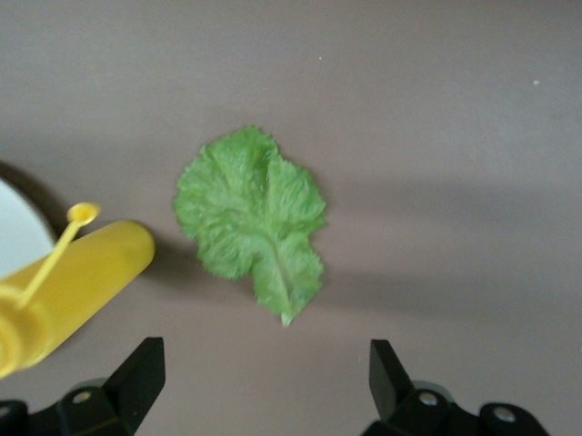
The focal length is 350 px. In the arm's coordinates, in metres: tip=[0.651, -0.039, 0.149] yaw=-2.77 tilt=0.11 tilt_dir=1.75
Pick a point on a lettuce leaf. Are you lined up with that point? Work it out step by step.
Lettuce leaf: at (251, 206)
Going straight down, the gripper lands at: (281, 256)
Gap right in the image ~ -0.023 m
Gap up in the image ~ 0.042 m
Image right, in the arm's axes = (cos(yaw), sin(yaw)) = (cos(-2.77), sin(-2.77)) = (-0.932, -0.363)
Image up, in the arm's axes = (-sin(yaw), cos(yaw)) = (0.363, -0.932)
Move = gap right * image right + gap up * image up = -0.023 * (-0.932, -0.363) + 0.042 * (0.363, -0.932) = (0.037, -0.031) m
New position = tip + move = (0.651, -0.039) + (0.037, -0.031) = (0.688, -0.070) m
Length of the move = sqrt(0.037**2 + (-0.031)**2) = 0.048 m
Lined up (within 0.02 m)? 0.048 >= 0.02, so no
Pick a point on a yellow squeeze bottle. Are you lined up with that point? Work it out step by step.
Yellow squeeze bottle: at (51, 295)
Going straight down, the gripper lands at: (281, 256)
Gap right in the image ~ -0.116 m
Gap up in the image ~ 0.016 m (measured parallel to the ground, though from here the point appears below the landing spot)
Image right, in the arm's axes = (cos(yaw), sin(yaw)) = (cos(-2.77), sin(-2.77)) = (-0.932, -0.363)
Image up, in the arm's axes = (-sin(yaw), cos(yaw)) = (0.363, -0.932)
Move = gap right * image right + gap up * image up = -0.116 * (-0.932, -0.363) + 0.016 * (0.363, -0.932) = (0.114, 0.027) m
New position = tip + move = (0.651, -0.039) + (0.114, 0.027) = (0.765, -0.012) m
Length of the move = sqrt(0.114**2 + 0.027**2) = 0.117 m
Lined up (within 0.02 m)? 0.117 >= 0.02, so no
